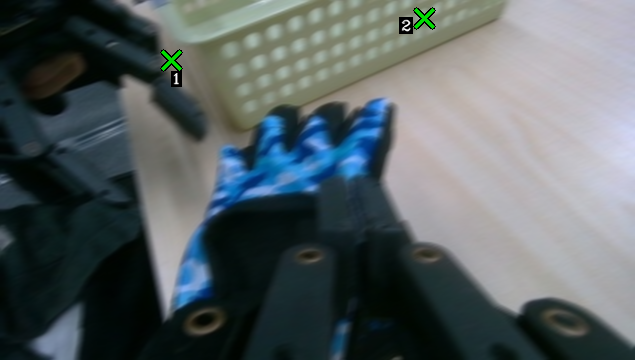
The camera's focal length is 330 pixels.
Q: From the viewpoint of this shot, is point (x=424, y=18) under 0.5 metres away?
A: Yes.
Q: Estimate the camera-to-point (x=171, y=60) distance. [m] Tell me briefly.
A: Around 0.326 metres.
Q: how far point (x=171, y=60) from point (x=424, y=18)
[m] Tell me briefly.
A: roughly 0.242 metres
